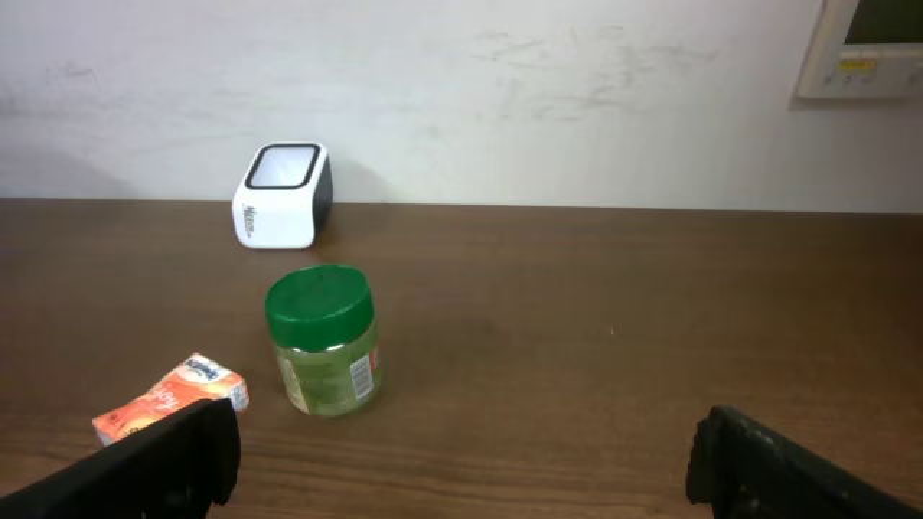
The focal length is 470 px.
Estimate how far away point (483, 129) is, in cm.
58.0
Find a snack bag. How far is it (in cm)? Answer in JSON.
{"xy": [196, 381], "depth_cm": 30.4}
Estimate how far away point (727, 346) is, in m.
0.373
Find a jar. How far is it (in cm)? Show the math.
Location: (319, 300)
Endpoints: (311, 267), (338, 414)
Size in the image = √((338 − 311)² + (414 − 267)²) = 149 px
Actual size ≈ 10.0 cm
Distance = focal length × actual size / size in the image = 470 × 10.0 / 149 = 31.5 cm
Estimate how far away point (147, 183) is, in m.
0.662
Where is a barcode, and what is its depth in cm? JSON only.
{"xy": [361, 369], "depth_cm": 30.4}
